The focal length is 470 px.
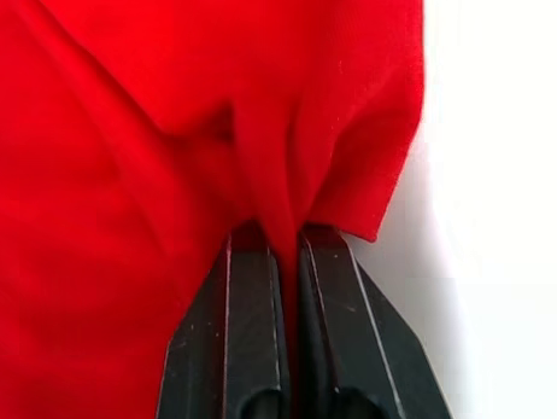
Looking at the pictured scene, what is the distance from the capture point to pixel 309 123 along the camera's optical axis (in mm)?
85

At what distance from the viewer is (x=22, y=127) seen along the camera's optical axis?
0.342 ft

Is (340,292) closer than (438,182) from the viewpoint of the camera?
Yes

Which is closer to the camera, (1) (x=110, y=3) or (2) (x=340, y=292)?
(2) (x=340, y=292)

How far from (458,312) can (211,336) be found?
2.24 inches

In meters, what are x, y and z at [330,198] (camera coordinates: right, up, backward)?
(0.009, 0.002, -0.087)

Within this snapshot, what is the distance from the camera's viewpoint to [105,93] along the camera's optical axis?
3.98 inches

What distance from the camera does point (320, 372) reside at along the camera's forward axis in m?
0.063

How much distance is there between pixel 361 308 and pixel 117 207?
2.27 inches

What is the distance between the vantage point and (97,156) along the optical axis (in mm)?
102

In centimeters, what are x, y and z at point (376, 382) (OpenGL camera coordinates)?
(1.2, -2.1, -5.9)

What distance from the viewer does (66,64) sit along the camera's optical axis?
0.339ft

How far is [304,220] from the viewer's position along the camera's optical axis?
0.081 m

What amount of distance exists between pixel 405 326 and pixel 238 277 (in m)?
0.024

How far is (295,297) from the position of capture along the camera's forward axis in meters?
0.075

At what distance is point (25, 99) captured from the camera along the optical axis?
0.107m

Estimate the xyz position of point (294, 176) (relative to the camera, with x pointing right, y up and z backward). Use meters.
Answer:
(0.003, 0.006, -0.083)

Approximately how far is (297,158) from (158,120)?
0.032 m

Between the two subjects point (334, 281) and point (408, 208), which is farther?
point (408, 208)

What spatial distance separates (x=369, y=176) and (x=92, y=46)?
0.067 meters
